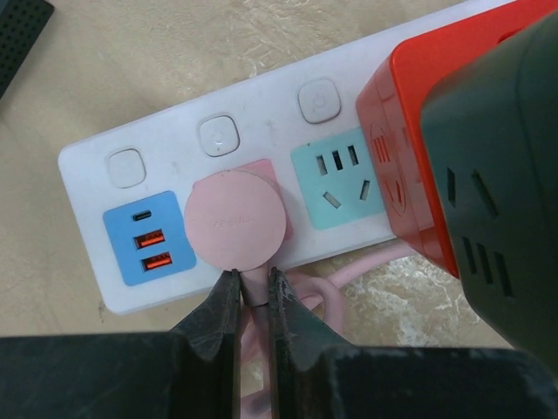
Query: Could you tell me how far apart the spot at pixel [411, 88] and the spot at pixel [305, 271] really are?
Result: 11 cm.
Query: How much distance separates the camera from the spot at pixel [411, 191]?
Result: 11 cm.
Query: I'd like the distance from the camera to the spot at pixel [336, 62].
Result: 15 cm.
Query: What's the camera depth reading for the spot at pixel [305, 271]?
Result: 19 cm.
